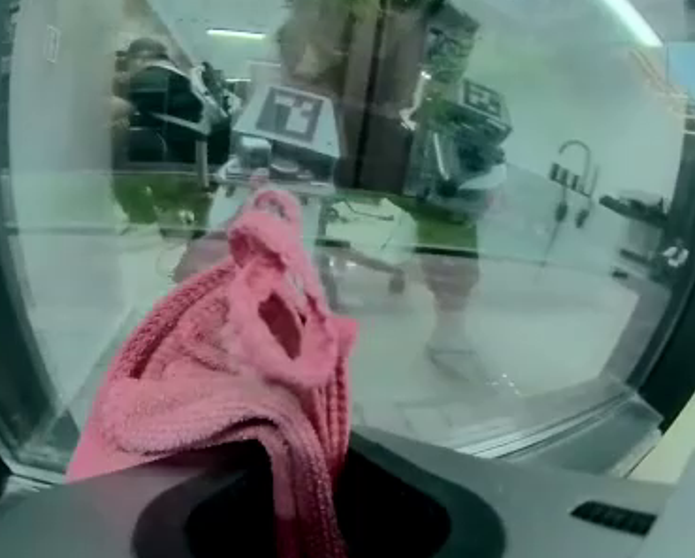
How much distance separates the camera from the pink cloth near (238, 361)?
8.2 cm
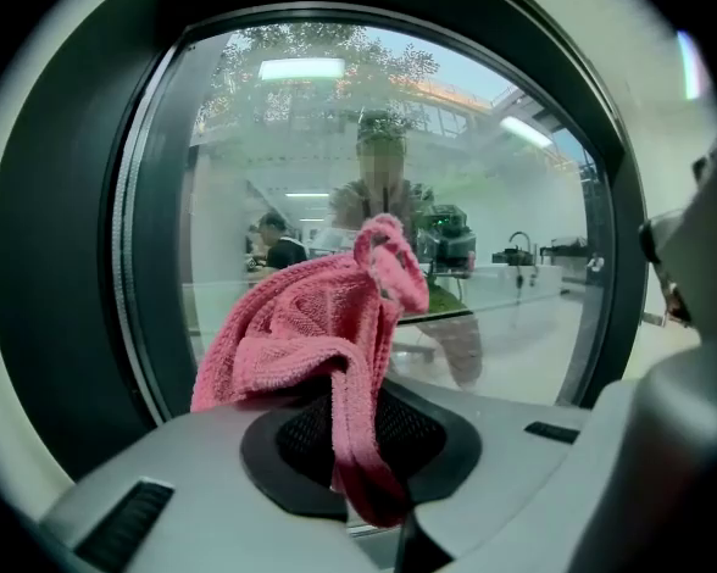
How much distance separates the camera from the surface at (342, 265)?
9.5 cm
